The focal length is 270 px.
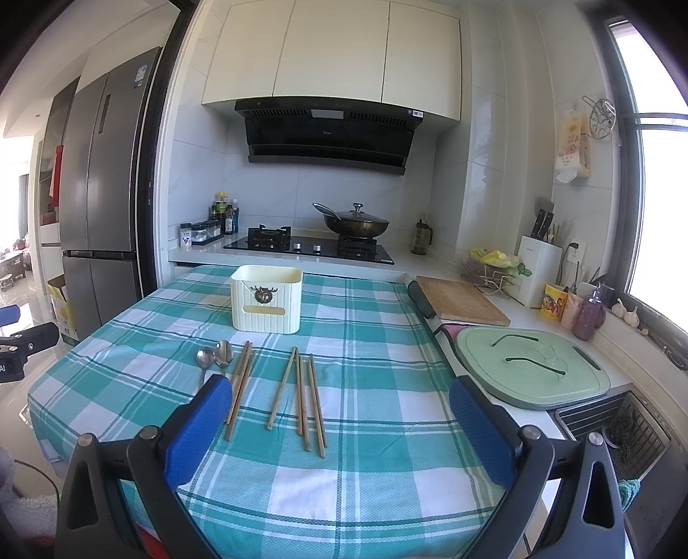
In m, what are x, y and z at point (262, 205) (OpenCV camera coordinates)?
(-0.457, -0.549, 1.469)

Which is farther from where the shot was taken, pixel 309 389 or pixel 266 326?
pixel 266 326

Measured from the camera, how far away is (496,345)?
1.558 feet

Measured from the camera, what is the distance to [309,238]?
1448 mm

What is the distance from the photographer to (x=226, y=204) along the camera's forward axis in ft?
4.466

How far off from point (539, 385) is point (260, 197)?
5.146ft

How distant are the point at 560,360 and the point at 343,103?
1.225 m

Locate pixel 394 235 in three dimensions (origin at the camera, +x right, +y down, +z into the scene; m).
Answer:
(0.330, -0.370, 1.521)

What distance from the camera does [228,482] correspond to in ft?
0.787

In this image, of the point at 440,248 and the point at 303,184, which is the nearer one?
the point at 440,248

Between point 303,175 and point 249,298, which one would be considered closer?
point 249,298

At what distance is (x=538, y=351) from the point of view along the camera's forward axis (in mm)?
435

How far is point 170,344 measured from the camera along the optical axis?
1.587ft

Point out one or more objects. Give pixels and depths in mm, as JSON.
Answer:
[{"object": "lidded wok", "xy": [356, 222], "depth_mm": 1111}, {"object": "black range hood", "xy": [329, 133], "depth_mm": 1169}, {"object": "gas hob", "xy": [308, 247], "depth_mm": 1189}]

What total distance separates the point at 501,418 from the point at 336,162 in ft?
4.748

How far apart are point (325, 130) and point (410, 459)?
1.382 metres

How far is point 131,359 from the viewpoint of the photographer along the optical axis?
405 mm

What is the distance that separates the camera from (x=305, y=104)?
95.1 cm
